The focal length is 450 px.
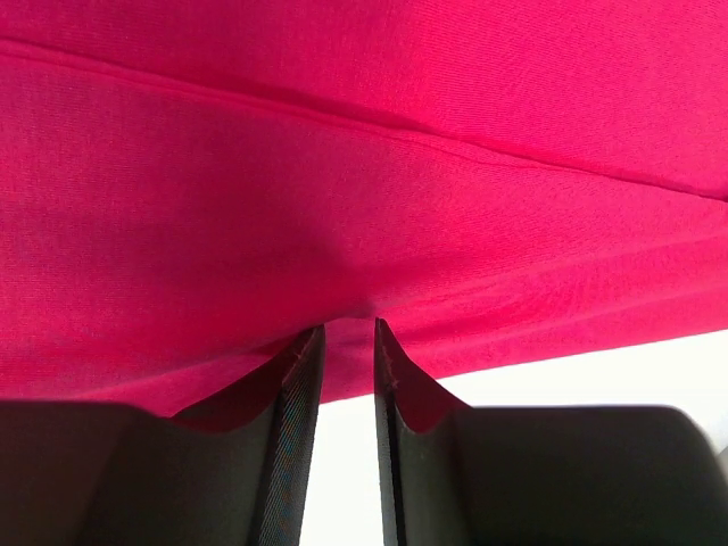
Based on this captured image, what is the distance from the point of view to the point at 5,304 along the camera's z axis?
0.104m

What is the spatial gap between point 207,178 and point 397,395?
6.6cm

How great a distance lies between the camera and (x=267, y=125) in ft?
0.341

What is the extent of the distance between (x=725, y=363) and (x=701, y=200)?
25.8 cm

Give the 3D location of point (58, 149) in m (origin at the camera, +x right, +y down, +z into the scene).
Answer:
(-0.062, -0.026, 0.089)

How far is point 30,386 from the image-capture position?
0.117m

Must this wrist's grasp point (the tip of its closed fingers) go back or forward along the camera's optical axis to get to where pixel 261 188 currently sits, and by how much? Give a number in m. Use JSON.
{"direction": "back", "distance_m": 0.037}

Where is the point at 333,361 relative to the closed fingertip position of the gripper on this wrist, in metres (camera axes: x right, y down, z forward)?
(-0.005, 0.014, 0.013)

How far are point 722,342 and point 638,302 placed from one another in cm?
17.3

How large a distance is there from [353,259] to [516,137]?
0.064m

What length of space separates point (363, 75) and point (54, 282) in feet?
0.290

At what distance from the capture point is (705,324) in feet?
0.935

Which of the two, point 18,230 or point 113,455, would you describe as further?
point 18,230

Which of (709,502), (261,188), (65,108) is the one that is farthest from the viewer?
(261,188)

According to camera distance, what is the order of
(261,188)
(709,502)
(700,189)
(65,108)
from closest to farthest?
(709,502)
(65,108)
(261,188)
(700,189)

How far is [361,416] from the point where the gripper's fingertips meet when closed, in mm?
58

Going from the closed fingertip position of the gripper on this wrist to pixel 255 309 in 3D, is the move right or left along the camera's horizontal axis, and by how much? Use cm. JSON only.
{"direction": "left", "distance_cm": 2.6}

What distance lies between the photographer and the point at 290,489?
94 mm

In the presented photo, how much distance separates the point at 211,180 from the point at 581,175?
0.127 meters

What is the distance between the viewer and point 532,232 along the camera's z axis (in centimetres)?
16.2

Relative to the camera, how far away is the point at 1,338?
0.108 m

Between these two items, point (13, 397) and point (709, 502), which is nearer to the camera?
point (709, 502)

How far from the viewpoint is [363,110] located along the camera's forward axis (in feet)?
0.370

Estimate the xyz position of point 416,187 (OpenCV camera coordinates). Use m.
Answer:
(0.016, -0.027, 0.132)

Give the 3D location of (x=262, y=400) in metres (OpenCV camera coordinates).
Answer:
(-0.019, 0.023, 0.082)

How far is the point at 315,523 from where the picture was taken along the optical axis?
0.746ft

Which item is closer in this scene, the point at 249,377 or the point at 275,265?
the point at 249,377
